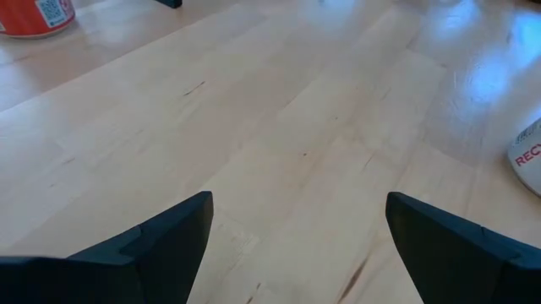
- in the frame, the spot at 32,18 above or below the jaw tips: Above
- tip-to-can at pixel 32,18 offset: Left: 197 millimeters, up: 83 millimeters, forward: 136 millimeters
